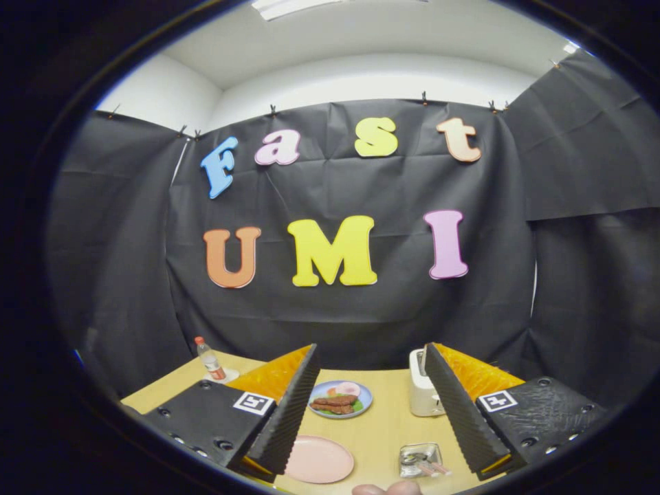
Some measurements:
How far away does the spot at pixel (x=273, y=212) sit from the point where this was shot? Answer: About 93.9 cm
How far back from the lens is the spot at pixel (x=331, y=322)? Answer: About 83.2 cm
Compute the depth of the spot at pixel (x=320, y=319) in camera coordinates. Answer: About 84.3 cm
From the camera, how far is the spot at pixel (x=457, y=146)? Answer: About 79.7 cm
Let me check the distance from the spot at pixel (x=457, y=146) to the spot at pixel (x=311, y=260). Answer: About 88.8 cm
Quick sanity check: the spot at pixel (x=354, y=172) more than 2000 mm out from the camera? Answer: No
